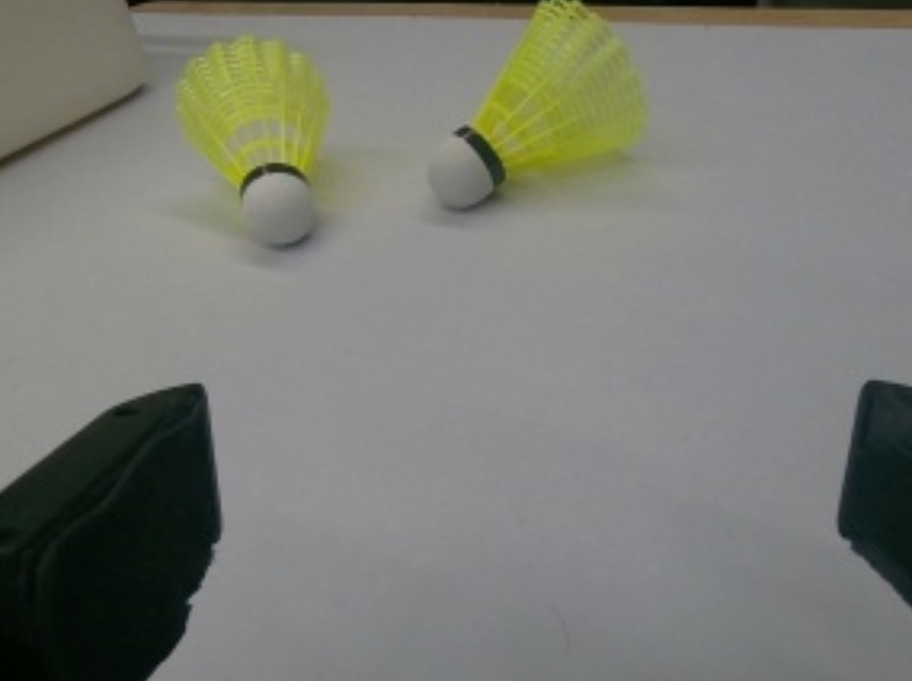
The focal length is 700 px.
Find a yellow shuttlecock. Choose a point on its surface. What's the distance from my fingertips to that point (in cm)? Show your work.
Where the fingertips would meet: pixel (524, 404), depth ≈ 11.2 cm
Yellow shuttlecock: pixel (251, 84), depth ≈ 27.1 cm
Ahead = object depth - fingertip depth = 27.1 - 11.2 = 15.9 cm
Right of the fingertips ≈ -9.4 cm
Down from the fingertips ≈ -11.6 cm
Total distance = √(ahead² + right² + down²) = √(15.9² + (-9.4)² + (-11.6)²) = 21.8 cm
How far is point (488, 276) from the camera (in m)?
0.236
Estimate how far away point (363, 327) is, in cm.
22.3
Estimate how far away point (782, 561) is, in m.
0.145
